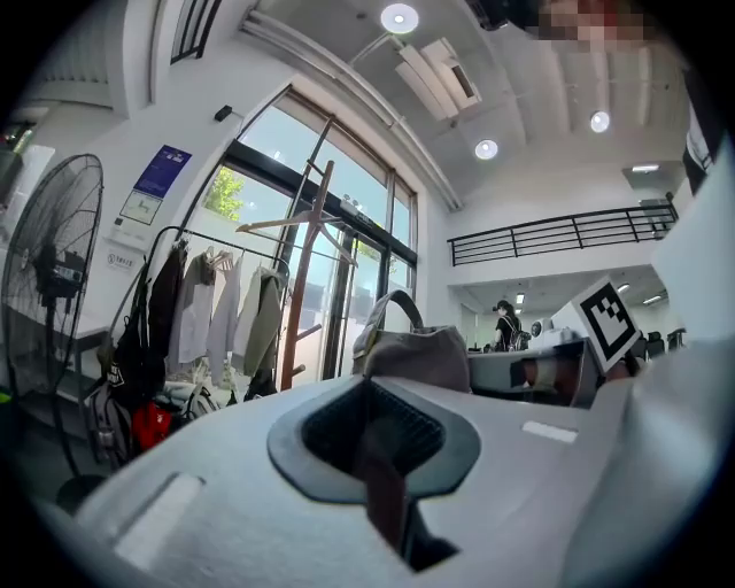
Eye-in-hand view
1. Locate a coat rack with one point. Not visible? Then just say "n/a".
(300,271)
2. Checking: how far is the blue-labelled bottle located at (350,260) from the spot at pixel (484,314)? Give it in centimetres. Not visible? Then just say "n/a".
n/a
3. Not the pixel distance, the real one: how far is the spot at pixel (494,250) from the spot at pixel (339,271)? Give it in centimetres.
373 cm.
